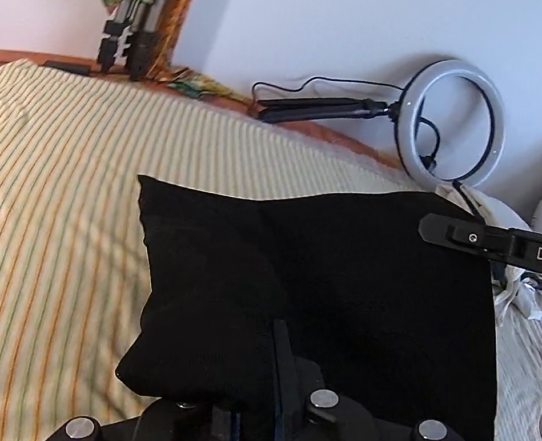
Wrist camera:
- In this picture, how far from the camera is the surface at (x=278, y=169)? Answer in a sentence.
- Seen from the camera, the surface at (x=278, y=169) lies at a depth of 0.391 metres.
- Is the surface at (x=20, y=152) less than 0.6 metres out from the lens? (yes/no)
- Yes
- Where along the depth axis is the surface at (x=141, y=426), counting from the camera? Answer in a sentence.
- The range from the camera to the surface at (x=141, y=426) is 0.067 metres.
